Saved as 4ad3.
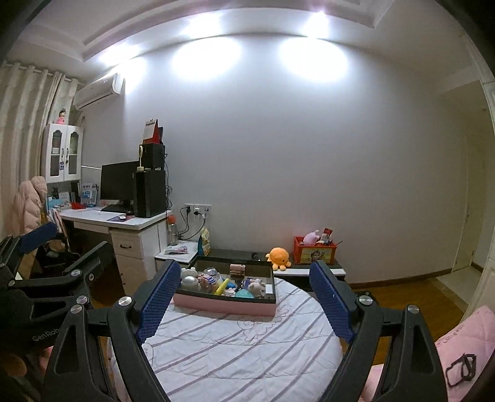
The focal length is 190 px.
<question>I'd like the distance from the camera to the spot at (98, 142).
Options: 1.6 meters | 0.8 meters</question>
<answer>1.6 meters</answer>
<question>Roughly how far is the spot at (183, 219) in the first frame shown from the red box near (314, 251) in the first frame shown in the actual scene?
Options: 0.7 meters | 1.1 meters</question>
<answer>1.1 meters</answer>
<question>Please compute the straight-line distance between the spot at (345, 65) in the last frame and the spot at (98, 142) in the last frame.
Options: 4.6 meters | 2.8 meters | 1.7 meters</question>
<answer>2.8 meters</answer>
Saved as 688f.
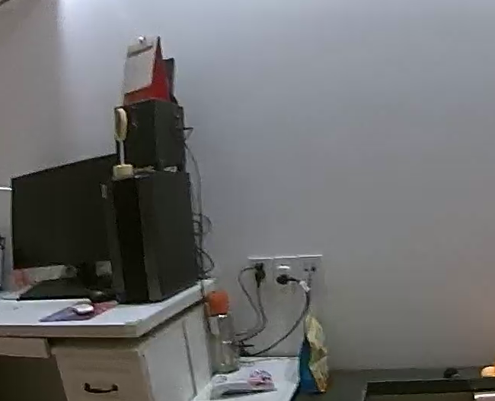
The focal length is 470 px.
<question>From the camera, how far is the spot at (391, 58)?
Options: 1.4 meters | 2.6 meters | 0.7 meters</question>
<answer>1.4 meters</answer>
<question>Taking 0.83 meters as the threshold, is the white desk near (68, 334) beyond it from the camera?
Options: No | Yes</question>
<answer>Yes</answer>
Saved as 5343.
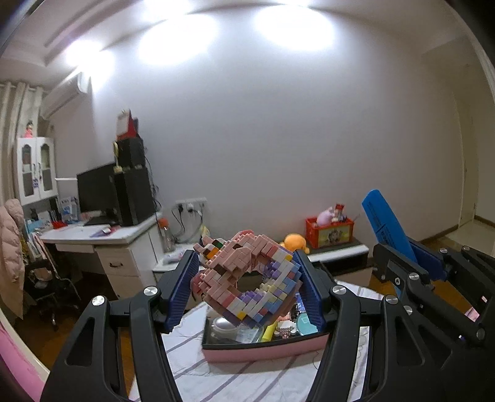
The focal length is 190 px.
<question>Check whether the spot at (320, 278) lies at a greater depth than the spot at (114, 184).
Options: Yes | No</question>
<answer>No</answer>
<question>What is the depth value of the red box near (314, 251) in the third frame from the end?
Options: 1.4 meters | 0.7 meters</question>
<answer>1.4 meters</answer>
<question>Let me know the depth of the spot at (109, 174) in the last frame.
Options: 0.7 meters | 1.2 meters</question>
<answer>1.2 meters</answer>
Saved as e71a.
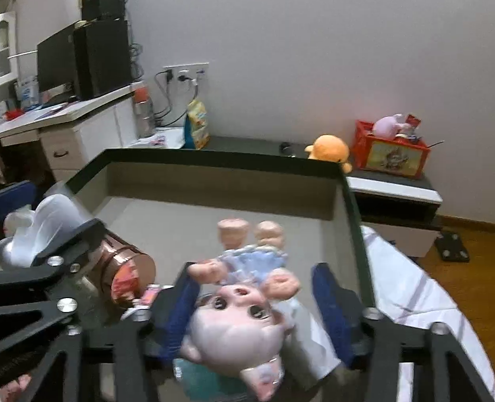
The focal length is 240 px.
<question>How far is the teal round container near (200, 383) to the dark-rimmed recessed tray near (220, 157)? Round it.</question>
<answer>0.2 meters.</answer>
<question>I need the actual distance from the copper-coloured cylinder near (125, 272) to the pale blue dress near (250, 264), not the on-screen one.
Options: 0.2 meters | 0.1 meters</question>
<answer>0.1 meters</answer>
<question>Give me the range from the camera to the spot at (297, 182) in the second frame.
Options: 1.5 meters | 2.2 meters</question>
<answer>1.5 meters</answer>
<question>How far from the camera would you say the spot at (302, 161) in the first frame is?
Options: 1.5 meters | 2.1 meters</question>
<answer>1.5 meters</answer>
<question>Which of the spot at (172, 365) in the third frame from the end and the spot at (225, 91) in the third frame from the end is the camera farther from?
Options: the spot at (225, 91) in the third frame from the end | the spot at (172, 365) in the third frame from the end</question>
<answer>the spot at (225, 91) in the third frame from the end</answer>
